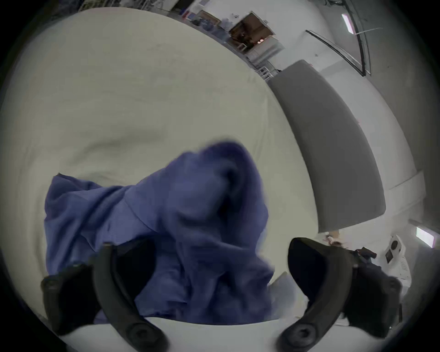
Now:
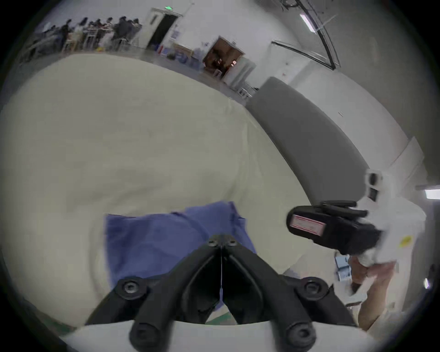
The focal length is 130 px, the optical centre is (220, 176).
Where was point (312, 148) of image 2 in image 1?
[331, 143]
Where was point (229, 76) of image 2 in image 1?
[253, 53]
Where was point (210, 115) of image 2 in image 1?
[230, 76]
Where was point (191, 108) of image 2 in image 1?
[210, 63]
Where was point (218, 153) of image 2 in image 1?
[234, 116]
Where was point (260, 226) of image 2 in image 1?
[268, 217]
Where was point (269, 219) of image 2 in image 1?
[278, 210]
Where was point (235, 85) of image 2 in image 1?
[257, 62]
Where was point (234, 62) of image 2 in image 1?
[261, 40]
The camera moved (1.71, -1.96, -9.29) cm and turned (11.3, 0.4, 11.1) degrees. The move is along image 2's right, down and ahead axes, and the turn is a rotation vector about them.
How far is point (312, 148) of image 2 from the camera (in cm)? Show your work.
Same point in image 1: (331, 143)
Lens distortion: too large to triangulate
Depth by eye: about 77.8 cm
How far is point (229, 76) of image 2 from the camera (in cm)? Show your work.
Same point in image 1: (253, 53)
Lens distortion: too large to triangulate
Depth by eye: about 540.9 cm
